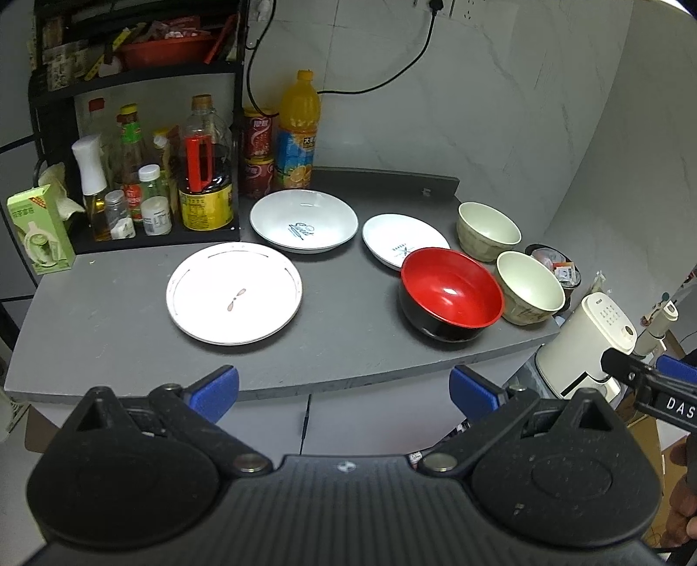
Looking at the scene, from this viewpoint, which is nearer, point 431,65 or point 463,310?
point 463,310

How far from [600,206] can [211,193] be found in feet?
3.782

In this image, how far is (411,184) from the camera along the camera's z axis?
0.793 m

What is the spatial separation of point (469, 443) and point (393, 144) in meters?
0.763

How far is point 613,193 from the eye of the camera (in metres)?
0.793

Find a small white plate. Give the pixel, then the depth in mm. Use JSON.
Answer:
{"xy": [403, 240], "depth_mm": 623}

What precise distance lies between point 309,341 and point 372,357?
88mm

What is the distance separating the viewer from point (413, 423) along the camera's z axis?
0.602m

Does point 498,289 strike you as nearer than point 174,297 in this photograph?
No

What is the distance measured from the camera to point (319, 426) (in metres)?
0.511

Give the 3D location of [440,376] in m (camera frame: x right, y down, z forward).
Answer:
(0.141, 0.130, 0.495)

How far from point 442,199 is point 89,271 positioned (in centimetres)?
82.1

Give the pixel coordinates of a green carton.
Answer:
[39,229]

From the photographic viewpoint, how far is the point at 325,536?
0.041 meters

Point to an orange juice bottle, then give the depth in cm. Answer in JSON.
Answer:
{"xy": [297, 131], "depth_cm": 56.2}

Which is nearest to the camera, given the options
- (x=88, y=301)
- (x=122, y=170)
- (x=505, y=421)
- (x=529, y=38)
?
(x=505, y=421)

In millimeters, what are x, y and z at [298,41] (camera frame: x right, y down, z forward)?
(-102, -497, 495)

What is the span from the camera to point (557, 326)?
54.6 centimetres

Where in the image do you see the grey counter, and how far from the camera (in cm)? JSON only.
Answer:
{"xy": [100, 314], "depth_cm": 39.0}

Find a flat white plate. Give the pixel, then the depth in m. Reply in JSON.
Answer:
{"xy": [234, 298], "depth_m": 0.457}

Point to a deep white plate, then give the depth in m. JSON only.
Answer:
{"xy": [304, 220], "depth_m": 0.621}

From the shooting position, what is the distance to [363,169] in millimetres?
747

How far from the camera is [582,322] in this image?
24.73 inches
